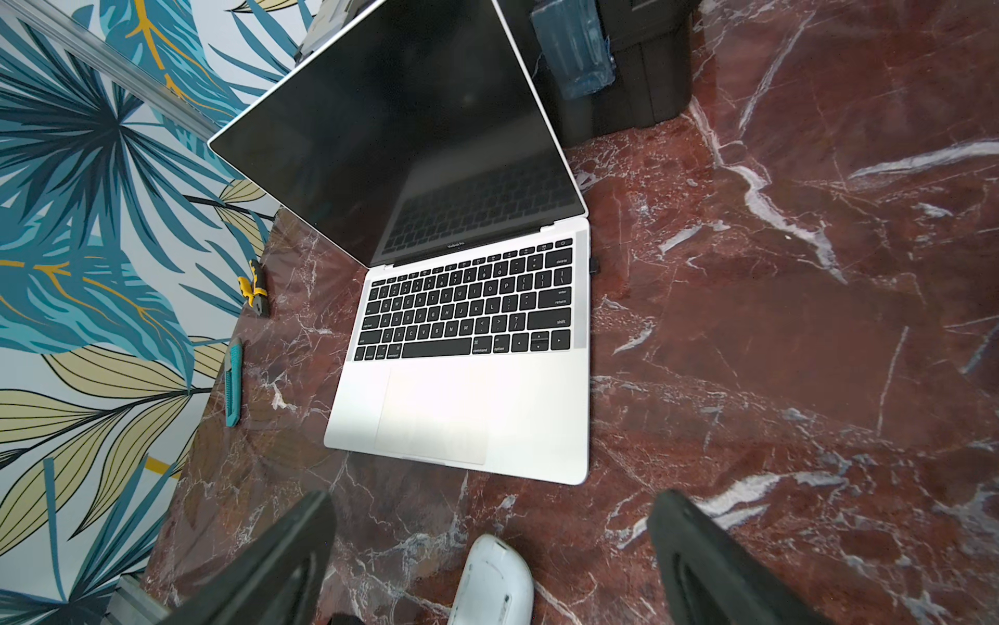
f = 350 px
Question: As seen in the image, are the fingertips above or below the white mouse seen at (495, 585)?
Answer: Above

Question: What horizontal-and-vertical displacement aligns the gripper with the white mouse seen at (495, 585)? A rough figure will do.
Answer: Right: 0 in, down: 7 in

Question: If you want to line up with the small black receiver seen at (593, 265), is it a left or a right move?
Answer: Right

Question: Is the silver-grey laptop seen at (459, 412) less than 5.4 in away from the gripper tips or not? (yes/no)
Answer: No

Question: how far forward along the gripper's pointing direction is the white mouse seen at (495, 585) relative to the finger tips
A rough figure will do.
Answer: 3 in

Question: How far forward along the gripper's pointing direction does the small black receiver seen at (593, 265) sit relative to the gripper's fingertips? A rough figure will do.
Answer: 9 in

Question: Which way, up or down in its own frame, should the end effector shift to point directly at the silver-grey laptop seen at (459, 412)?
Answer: Down

